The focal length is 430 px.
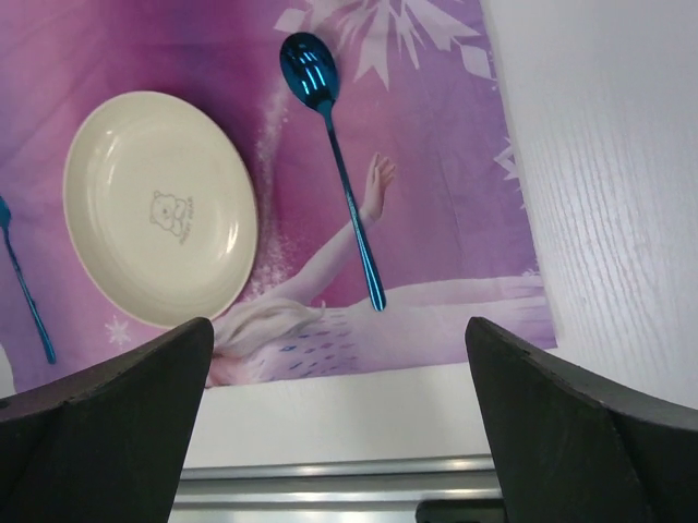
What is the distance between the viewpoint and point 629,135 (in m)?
0.262

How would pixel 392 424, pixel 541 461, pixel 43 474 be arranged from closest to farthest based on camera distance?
pixel 43 474 → pixel 541 461 → pixel 392 424

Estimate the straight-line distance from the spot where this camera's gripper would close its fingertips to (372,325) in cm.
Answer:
19.5

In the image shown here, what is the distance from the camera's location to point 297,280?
1.165ft

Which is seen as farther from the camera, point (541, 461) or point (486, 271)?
point (486, 271)

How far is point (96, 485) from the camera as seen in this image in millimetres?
79

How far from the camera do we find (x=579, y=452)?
3.09 inches

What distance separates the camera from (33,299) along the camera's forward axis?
1.512 ft

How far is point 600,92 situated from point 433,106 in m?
0.102

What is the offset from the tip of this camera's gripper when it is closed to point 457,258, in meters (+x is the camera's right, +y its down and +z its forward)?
(0.082, -0.025, 0.159)

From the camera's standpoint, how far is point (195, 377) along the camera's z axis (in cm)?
13.2

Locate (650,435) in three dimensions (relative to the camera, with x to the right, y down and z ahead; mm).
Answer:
(43, 24, 60)

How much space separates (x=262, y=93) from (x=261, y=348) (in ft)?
0.698

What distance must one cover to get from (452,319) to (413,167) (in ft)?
0.380

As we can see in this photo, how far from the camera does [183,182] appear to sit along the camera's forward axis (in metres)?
0.366

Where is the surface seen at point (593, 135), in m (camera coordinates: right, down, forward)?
(0.155, -0.082, 0.268)

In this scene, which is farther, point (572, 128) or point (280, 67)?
point (280, 67)

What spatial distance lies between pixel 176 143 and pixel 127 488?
32.3 centimetres

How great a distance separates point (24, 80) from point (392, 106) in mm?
360

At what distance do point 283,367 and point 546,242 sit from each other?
0.773ft

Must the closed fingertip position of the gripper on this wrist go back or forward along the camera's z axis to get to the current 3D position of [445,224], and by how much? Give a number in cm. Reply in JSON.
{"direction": "forward", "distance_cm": 15.7}

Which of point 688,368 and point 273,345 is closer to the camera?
point 688,368

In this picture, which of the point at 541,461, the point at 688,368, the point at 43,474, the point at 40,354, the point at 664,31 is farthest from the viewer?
the point at 40,354

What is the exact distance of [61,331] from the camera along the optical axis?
1.500ft

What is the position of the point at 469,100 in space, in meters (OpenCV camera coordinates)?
(0.081, -0.110, 0.284)

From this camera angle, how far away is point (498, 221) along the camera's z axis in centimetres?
29.4

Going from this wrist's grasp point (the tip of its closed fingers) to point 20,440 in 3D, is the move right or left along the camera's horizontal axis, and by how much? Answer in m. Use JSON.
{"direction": "left", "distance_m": 0.043}
